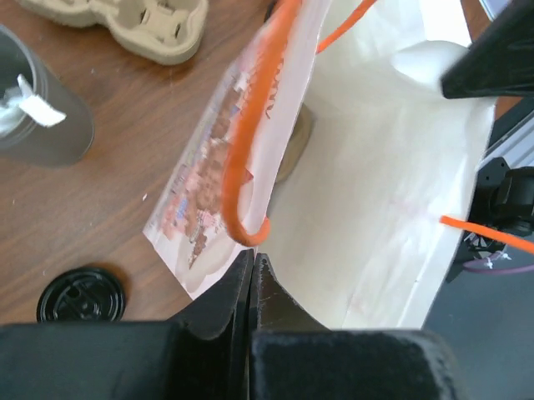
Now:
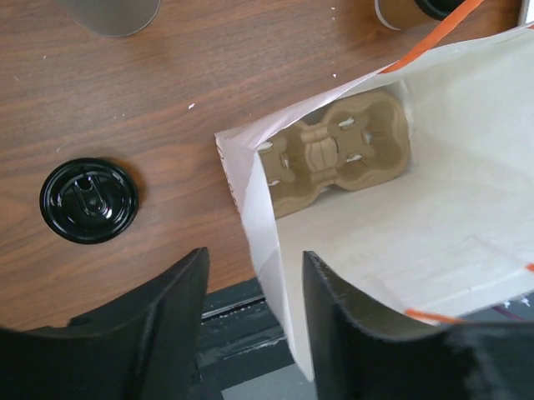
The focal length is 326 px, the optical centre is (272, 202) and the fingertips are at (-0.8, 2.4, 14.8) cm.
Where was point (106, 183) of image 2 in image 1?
[92, 286]
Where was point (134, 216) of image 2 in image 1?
[125, 306]
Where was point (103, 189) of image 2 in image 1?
[90, 292]
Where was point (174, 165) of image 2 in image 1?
[146, 250]
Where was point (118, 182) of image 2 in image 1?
[102, 281]
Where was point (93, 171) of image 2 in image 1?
[78, 279]
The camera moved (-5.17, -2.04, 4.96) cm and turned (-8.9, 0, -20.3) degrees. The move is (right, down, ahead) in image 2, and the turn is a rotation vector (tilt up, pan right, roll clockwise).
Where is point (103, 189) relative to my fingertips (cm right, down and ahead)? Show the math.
Same point in image 1: (90, 292)
Lens distortion: small
Corrected for the turn = (90, 292) rotated by (8.9, 0, 20.3) degrees = (82, 173)
Parallax in x = 82 - 103 = -21 px
Pixels from centre = 82 - 272 = -190 px
Depth = (focal length × move right - pixels from centre × move ahead) / parallax = (326 × (-5.17) - (-190) × 4.96) / (-21) = (-1685.42 - (-942.4)) / (-21) = -743.02 / (-21) = 35.4 cm
Right of the camera ≈ -18.6 cm
Down from the camera ≈ -1.4 cm
Offset = (right, down, depth) - fingertips = (-18.6, -1.4, 35.4) - (-0.8, 2.4, 14.8) = (-17.8, -3.8, 20.6) cm
Between the fingers? no
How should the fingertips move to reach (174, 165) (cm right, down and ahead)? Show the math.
Same point in image 1: (146, 250)
Lens distortion: small
Corrected for the turn = (146, 250) rotated by (8.9, 0, 20.3) degrees = (146, 154)
Parallax in x = 146 - 174 = -28 px
Pixels from centre = 146 - 272 = -126 px
Depth = (focal length × move right - pixels from centre × move ahead) / parallax = (326 × (-5.17) - (-126) × 4.96) / (-28) = (-1685.42 - (-624.96)) / (-28) = -1060.46 / (-28) = 37.9 cm
Right of the camera = (x - centre x) × depth / focal length = (174 - 272) × 37.9 / 326 = -11.4 cm
Down from the camera = (y - centre y) × depth / focal length = (165 - 202) × 37.9 / 326 = -4.3 cm
Offset = (right, down, depth) - fingertips = (-11.4, -4.3, 37.9) - (-0.8, 2.4, 14.8) = (-10.6, -6.7, 23.1) cm
Between the fingers? no
